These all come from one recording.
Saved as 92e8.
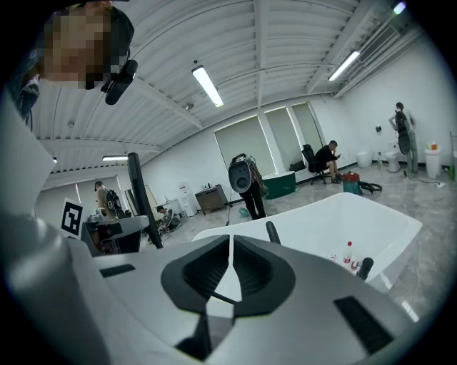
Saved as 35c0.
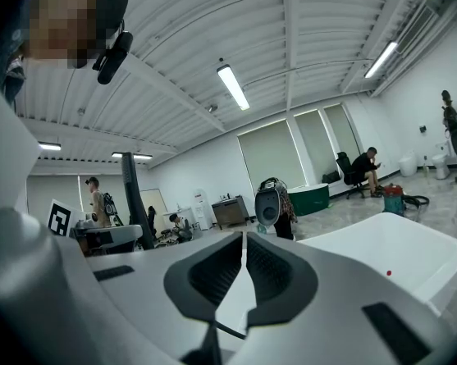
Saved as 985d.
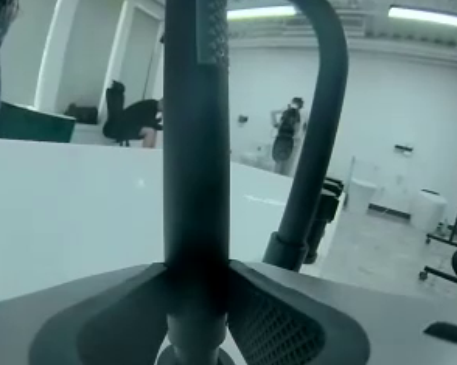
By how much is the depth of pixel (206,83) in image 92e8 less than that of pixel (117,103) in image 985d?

1.52 m

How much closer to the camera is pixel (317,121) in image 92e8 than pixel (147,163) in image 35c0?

1.90 m

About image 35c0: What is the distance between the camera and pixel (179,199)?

approximately 4.22 m

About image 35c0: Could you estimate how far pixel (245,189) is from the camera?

approximately 3.44 m

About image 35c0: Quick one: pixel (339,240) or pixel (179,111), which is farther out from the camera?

pixel (179,111)

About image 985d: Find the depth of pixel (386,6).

approximately 2.42 m

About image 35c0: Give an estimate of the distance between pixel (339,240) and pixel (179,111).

approximately 3.04 m

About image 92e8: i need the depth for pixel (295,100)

approximately 2.66 m

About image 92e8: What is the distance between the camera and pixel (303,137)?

approximately 2.81 m

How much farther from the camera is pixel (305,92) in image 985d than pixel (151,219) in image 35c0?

0.69 m

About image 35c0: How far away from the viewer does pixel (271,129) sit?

approximately 3.16 m

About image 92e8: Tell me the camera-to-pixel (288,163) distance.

approximately 3.10 m

